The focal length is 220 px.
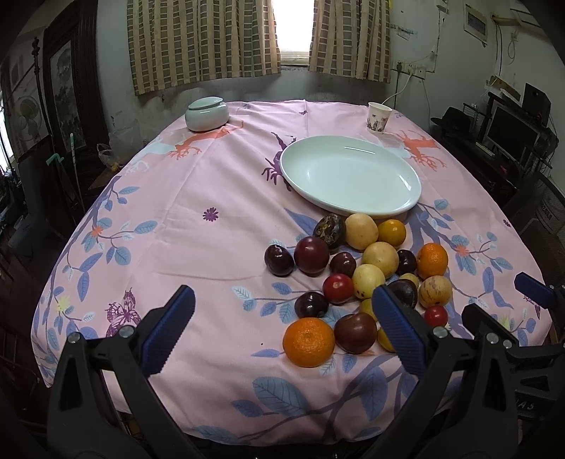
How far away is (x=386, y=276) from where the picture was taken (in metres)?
0.219

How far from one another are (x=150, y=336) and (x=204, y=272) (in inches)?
7.23

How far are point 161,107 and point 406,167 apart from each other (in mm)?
1424

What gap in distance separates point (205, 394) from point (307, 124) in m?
0.633

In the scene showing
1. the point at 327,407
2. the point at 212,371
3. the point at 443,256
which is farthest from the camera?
the point at 443,256

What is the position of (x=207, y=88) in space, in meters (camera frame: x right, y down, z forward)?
(-0.448, -0.815, 1.065)

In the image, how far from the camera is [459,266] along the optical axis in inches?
9.13

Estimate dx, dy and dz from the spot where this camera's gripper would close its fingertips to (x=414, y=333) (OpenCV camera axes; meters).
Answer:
(0.051, 0.008, -0.065)

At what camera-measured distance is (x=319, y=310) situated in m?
0.193

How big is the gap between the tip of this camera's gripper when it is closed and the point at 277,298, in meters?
0.101

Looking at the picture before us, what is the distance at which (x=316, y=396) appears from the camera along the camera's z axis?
13.4cm

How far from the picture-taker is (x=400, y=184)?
0.354m

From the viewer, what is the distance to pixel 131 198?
338mm

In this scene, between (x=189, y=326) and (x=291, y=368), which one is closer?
(x=291, y=368)

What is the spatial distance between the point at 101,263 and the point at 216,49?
1.146 metres

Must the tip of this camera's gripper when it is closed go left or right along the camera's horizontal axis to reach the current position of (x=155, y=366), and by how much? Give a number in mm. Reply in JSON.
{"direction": "left", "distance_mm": 49}

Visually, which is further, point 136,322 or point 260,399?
point 136,322

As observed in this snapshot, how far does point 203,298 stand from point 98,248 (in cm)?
21.9

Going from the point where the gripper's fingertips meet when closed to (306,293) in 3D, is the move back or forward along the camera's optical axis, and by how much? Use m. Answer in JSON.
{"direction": "forward", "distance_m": 0.075}

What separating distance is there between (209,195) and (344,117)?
528 mm

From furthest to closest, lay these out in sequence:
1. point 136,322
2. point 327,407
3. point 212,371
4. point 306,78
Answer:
1. point 306,78
2. point 136,322
3. point 212,371
4. point 327,407

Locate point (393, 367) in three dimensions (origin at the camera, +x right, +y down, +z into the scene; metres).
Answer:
(0.096, 0.124, 0.139)

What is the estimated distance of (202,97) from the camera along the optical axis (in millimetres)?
1101

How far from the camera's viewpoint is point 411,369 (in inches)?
2.35

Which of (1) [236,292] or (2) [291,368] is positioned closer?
(2) [291,368]

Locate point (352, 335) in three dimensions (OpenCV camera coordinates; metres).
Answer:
(0.060, 0.095, 0.162)

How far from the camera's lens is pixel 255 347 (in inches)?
7.09
